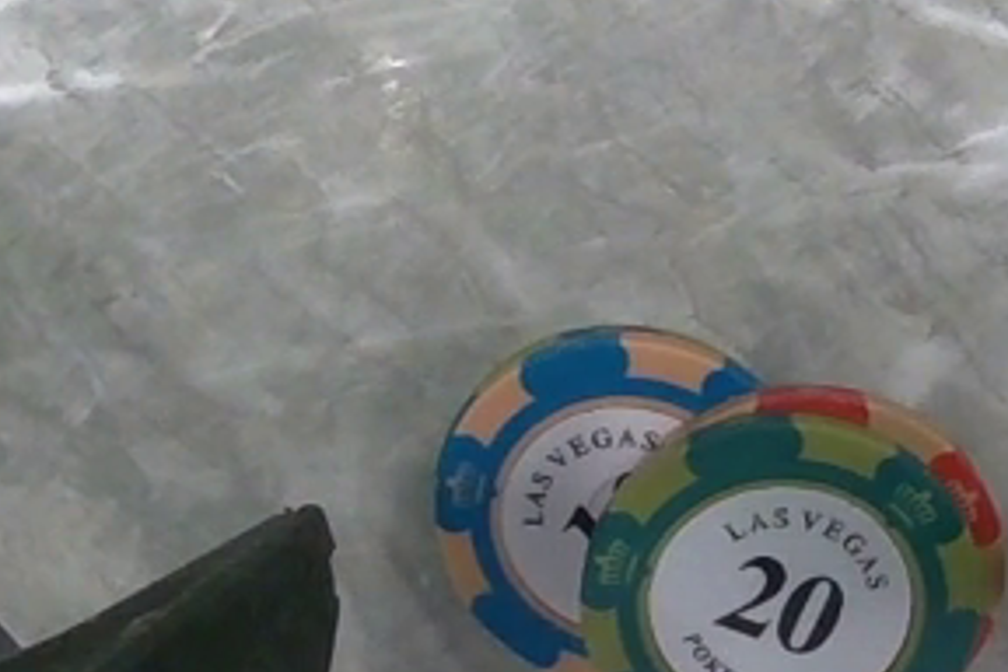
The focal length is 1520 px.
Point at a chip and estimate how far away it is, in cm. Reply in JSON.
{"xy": [593, 400], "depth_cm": 15.1}
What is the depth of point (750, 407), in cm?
14.1
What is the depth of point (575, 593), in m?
0.157
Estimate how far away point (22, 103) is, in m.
0.150
